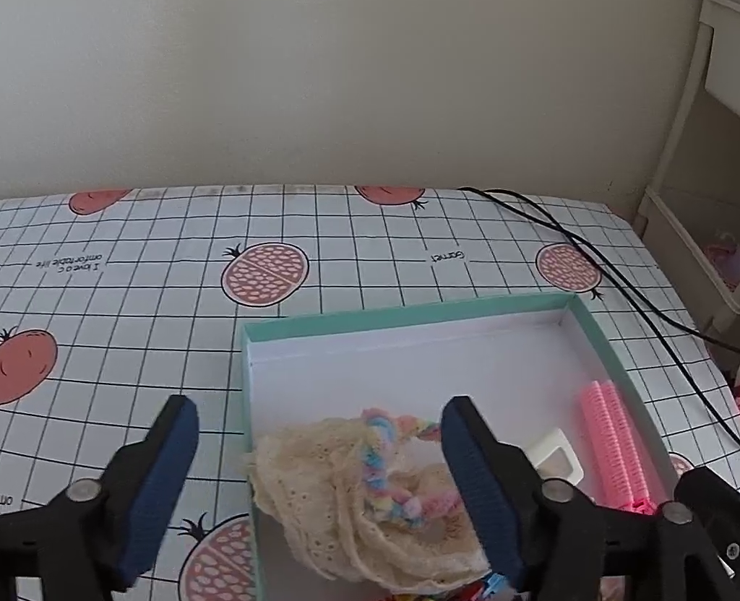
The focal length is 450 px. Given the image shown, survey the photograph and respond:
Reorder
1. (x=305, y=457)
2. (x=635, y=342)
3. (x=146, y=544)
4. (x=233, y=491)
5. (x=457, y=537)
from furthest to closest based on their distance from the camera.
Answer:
1. (x=635, y=342)
2. (x=233, y=491)
3. (x=305, y=457)
4. (x=457, y=537)
5. (x=146, y=544)

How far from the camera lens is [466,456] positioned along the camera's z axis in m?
0.10

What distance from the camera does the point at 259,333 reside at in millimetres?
252

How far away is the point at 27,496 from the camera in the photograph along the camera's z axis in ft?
0.58

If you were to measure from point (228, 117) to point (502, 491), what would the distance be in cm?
42.6

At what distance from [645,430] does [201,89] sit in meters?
0.47

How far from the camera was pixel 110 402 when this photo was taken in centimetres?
23.1

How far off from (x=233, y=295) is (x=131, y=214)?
0.15 m

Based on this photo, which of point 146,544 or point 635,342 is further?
point 635,342

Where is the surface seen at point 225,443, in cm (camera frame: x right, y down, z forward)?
(-7.8, 8.0, 22.6)

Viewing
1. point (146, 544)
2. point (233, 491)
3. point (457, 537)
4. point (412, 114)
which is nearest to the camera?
point (146, 544)

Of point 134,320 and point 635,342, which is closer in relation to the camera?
point 134,320

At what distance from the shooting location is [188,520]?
192 mm

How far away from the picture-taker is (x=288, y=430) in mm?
203

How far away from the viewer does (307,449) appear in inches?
7.54

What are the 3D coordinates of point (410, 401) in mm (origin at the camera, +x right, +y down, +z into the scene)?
(25, 59, 255)

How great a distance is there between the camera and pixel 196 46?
1.141 feet

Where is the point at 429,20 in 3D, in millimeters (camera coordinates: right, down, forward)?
(64, -262, 357)

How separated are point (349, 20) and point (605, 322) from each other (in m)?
0.34

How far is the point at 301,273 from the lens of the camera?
12.85 inches

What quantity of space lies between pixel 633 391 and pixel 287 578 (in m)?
0.22

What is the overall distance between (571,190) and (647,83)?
0.17m

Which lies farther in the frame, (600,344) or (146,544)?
(600,344)
